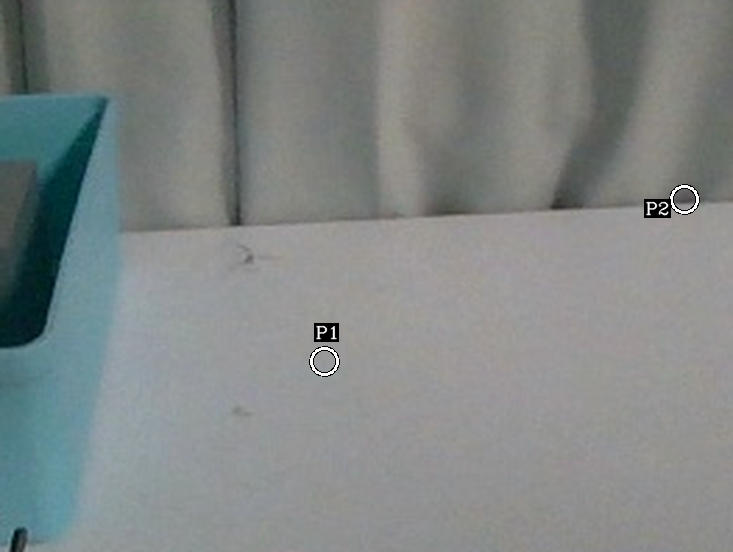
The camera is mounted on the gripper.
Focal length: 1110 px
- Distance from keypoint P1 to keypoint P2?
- approximately 27.8 centimeters
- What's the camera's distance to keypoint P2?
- approximately 70.7 centimeters
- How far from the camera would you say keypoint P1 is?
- approximately 56.4 centimeters
